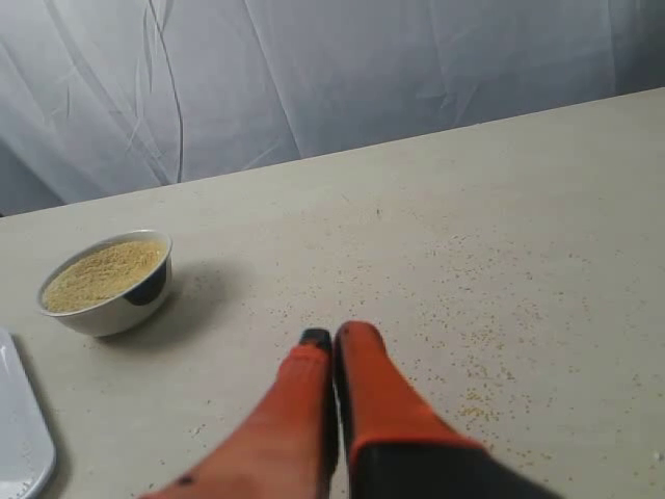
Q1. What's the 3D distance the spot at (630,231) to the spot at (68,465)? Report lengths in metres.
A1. 0.453 metres

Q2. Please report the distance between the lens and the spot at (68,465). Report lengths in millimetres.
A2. 360 millimetres

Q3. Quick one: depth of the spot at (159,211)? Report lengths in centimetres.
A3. 68.2 centimetres

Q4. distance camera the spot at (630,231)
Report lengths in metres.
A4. 0.409 metres

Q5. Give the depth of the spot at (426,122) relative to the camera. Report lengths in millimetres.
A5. 777 millimetres

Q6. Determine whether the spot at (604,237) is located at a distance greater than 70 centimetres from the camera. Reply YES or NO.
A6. NO

